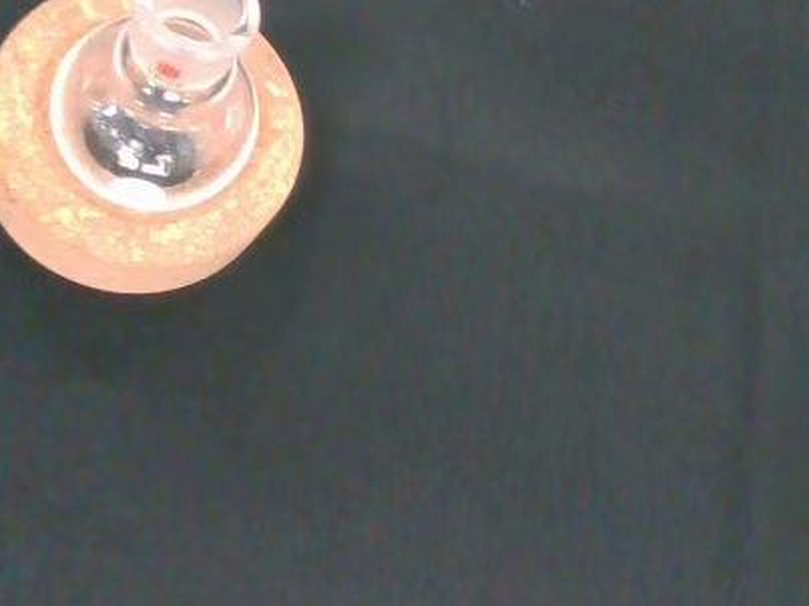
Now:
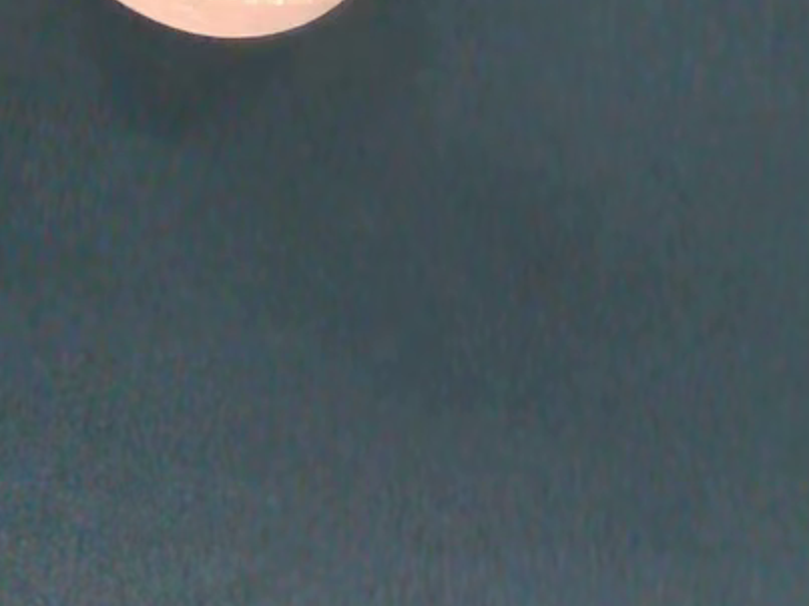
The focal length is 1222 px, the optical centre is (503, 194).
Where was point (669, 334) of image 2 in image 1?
[533, 503]
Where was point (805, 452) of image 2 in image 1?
[659, 595]
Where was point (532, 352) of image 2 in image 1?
[418, 530]
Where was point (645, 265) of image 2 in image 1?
[507, 447]
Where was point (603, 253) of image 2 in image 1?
[471, 440]
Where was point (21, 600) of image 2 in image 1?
out of view
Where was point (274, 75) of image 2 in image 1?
[185, 320]
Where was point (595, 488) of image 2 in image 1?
out of view
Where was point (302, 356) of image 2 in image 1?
[222, 553]
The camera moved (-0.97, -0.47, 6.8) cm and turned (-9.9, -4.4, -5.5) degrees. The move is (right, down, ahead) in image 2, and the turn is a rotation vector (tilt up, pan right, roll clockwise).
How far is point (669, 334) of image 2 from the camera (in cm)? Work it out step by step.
Same point in image 1: (533, 503)
Lens distortion: small
Corrected for the turn = (533, 503) rotated by (9.9, 4.4, 5.5) degrees = (606, 293)
Disparity in x = 606 - 669 = -63 px
Pixels from centre = 606 - 503 = 103 px
Depth = (focal length × move right - pixels from centre × move ahead) / disparity = (1222 × (-0.97) - 103 × 6.8) / (-63) = (-1185.34 - 700.4) / (-63) = -1885.74 / (-63) = 29.9 cm
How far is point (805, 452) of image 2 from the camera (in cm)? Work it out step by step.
Same point in image 1: (659, 595)
Lens distortion: small
Corrected for the turn = (659, 595) rotated by (9.9, 4.4, 5.5) degrees = (719, 392)
Disparity in x = 719 - 805 = -86 px
Pixels from centre = 719 - 503 = 216 px
Depth = (focal length × move right - pixels from centre × move ahead) / disparity = (1222 × (-0.97) - 216 × 6.8) / (-86) = (-1185.34 - 1468.8) / (-86) = -2654.14 / (-86) = 30.9 cm
